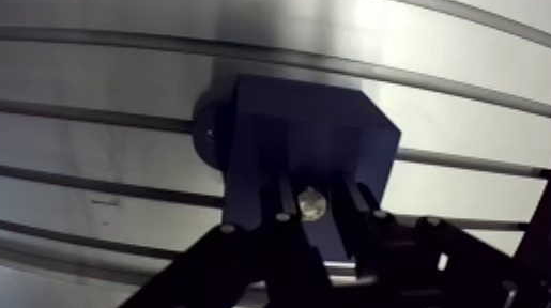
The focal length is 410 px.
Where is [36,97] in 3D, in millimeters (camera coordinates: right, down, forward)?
(-151, -36, 228)

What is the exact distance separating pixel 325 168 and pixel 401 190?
0.112 m

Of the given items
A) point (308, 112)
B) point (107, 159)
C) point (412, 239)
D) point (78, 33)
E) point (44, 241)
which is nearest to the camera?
point (412, 239)

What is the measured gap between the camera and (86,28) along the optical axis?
0.214m

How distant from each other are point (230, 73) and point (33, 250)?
211mm

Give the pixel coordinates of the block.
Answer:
(310, 141)

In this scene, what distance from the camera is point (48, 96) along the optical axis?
0.750ft

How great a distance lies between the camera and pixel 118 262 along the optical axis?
28.7 cm

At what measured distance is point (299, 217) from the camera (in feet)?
0.468

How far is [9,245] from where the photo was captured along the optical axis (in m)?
0.275

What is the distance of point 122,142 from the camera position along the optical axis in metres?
0.246

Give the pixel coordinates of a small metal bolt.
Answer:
(311,200)

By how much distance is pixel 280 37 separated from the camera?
227 mm

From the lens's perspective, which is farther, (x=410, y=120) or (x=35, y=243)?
(x=35, y=243)

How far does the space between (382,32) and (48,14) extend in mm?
199

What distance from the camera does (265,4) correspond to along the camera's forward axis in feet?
0.718

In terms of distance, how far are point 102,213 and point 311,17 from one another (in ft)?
0.620

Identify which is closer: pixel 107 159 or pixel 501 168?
pixel 107 159

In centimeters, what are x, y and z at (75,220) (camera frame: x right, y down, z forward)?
(-14.2, 4.9, 26.7)
